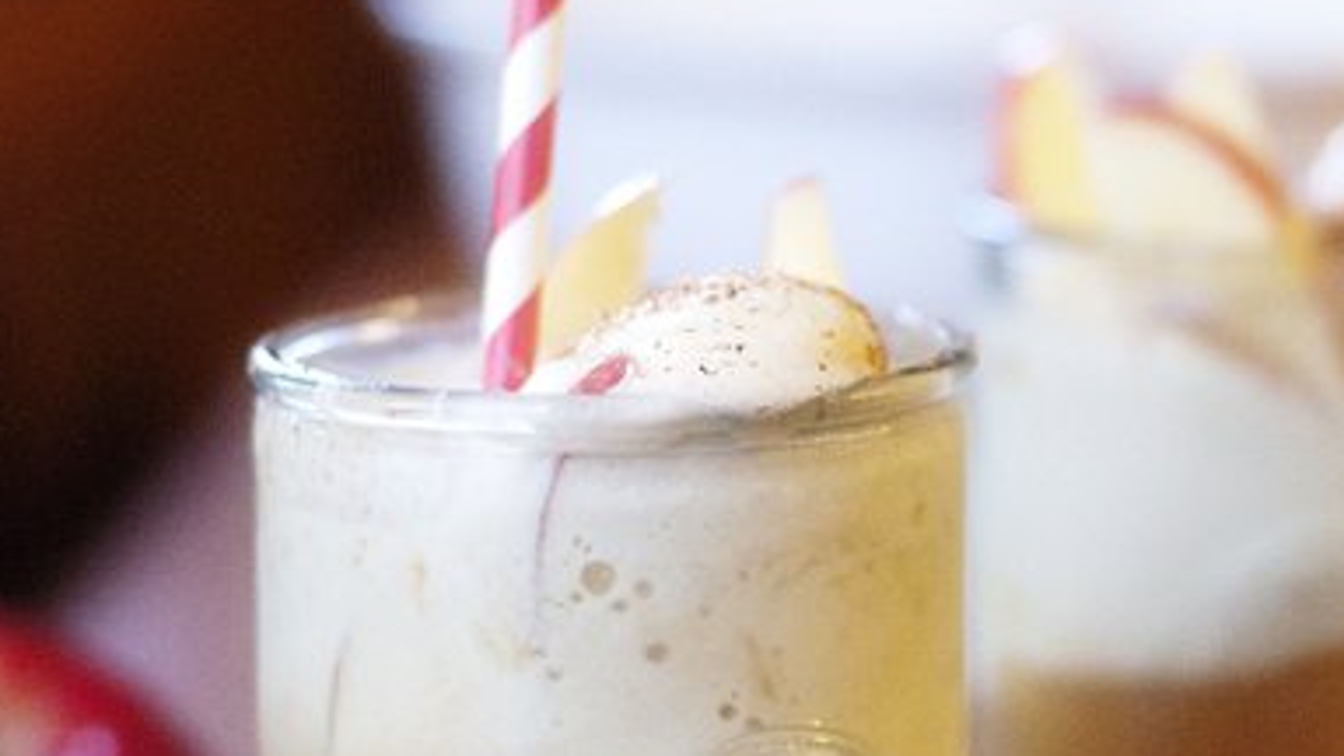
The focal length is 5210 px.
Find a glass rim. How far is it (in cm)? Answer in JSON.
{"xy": [565, 421], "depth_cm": 55.3}
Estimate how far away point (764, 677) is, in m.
0.56
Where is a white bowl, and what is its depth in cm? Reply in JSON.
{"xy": [922, 33], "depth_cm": 109.4}
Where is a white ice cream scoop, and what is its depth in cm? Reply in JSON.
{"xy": [726, 344], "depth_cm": 56.1}
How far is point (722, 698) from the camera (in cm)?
56.0
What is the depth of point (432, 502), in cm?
56.0
